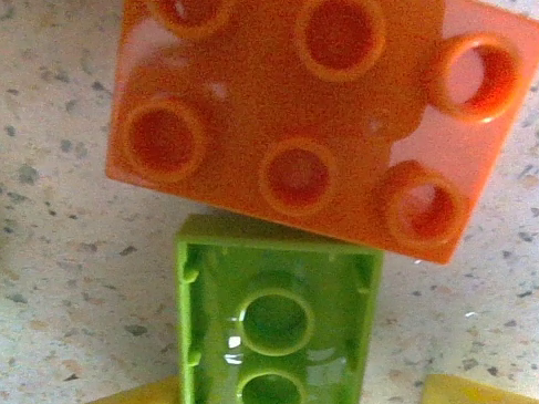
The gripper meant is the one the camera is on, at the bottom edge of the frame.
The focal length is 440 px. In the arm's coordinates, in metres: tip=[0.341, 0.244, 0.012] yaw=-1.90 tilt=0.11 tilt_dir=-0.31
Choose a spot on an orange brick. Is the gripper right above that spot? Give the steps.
Orange brick: pixel (312, 90)
Going straight down, the gripper lands at: (309, 397)
Gap right in the image ≈ 0.000 m
Gap up in the image ≈ 0.064 m
Image right, in the arm's axes = (cos(yaw), sin(yaw)) = (cos(-1.90), sin(-1.90)) = (-0.323, -0.946)
Image up, in the arm's axes = (-sin(yaw), cos(yaw)) = (0.946, -0.323)
Move = gap right × image right + gap up × image up = 0.000 × (-0.323, -0.946) + 0.064 × (0.946, -0.323) = (0.061, -0.021) m
New position = tip + move = (0.341, 0.244) + (0.061, -0.021) = (0.402, 0.223) m
Distance to move = √(0.061² + (-0.021)²) = 0.065 m
Lined up (within 0.02 m)? 0.065 ≥ 0.02, so no
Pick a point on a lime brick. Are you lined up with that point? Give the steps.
Lime brick: pixel (269, 354)
Going straight down, the gripper lands at: (309, 397)
Gap right in the image ≈ -0.006 m
Gap up in the image ≈ 0.021 m
Image right, in the arm's axes = (cos(yaw), sin(yaw)) = (cos(-1.90), sin(-1.90)) = (-0.323, -0.946)
Image up, in the arm's axes = (-sin(yaw), cos(yaw)) = (0.946, -0.323)
Move = gap right × image right + gap up × image up = -0.006 × (-0.323, -0.946) + 0.021 × (0.946, -0.323) = (0.022, -0.001) m
New position = tip + move = (0.341, 0.244) + (0.022, -0.001) = (0.363, 0.243) m
Distance to move = √(0.022² + (-0.001)²) = 0.022 m
Lined up (within 0.02 m)? 0.022 ≥ 0.02, so no
